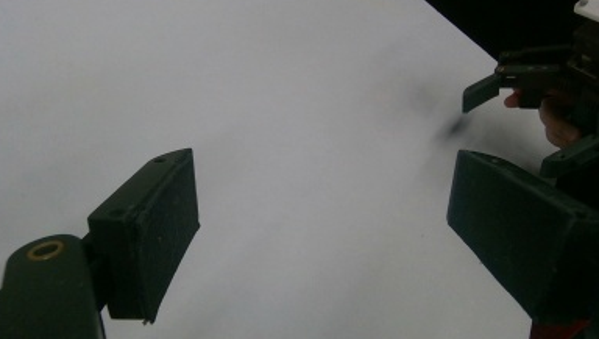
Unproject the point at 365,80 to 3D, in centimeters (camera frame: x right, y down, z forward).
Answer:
(6.8, -9.2, 35.0)

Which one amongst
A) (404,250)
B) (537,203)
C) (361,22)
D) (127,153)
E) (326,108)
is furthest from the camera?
(361,22)

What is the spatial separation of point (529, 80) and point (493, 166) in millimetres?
286

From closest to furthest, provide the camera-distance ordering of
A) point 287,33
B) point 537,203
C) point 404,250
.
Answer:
point 537,203
point 404,250
point 287,33

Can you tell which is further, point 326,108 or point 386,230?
point 326,108

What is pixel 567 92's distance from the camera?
0.996 ft

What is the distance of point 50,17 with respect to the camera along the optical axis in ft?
0.766

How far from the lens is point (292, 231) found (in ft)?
0.755

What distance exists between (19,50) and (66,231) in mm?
131

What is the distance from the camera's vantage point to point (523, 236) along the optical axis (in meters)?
0.079

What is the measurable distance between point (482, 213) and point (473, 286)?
0.718 feet

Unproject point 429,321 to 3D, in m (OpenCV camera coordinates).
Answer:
(0.091, 0.106, 0.241)

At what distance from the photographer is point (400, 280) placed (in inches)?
9.75

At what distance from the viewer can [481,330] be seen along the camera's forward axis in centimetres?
25.6

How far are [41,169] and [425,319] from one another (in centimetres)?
26.1

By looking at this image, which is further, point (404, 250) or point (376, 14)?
point (376, 14)

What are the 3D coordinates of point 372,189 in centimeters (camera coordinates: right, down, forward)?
(5.9, 1.6, 27.9)

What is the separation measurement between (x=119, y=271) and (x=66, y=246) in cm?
1.1

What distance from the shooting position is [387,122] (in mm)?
331

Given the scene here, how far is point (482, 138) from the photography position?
0.386 m

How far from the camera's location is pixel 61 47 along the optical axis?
22.6cm

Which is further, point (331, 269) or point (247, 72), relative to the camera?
point (247, 72)

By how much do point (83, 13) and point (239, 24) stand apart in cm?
12.7
